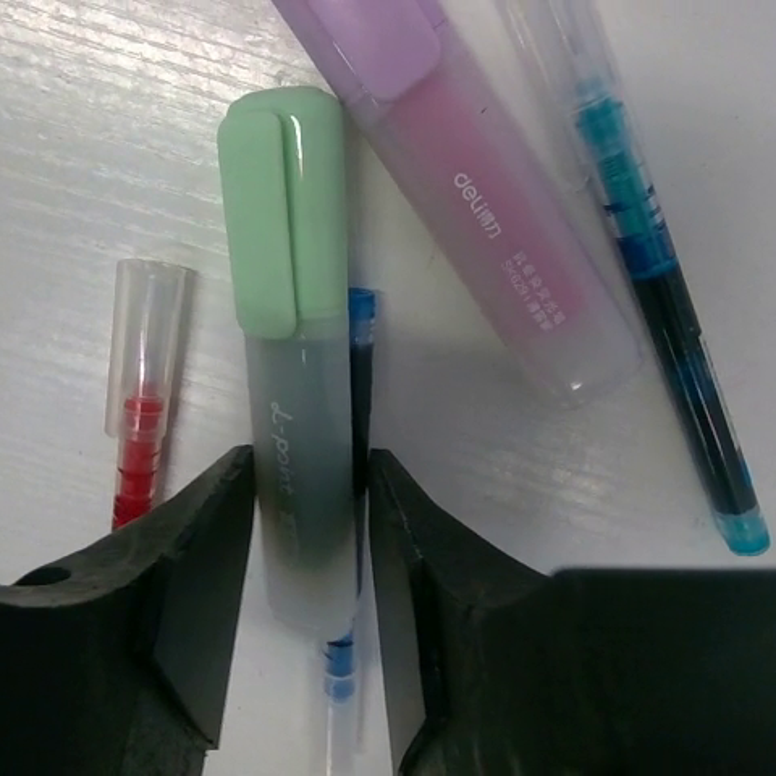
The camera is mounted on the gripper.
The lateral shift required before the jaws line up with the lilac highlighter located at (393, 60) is 16 mm to the right.
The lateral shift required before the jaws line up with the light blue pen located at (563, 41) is 49 mm to the right.
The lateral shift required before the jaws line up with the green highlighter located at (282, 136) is 3 mm to the left.
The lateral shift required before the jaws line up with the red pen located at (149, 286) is 35 mm to the left.
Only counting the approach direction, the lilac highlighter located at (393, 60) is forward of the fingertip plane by 31 mm.
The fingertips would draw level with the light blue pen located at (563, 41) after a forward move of 44 mm.
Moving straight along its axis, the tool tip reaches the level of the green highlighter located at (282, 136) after 22 mm.
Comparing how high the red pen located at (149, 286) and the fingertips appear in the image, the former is higher.
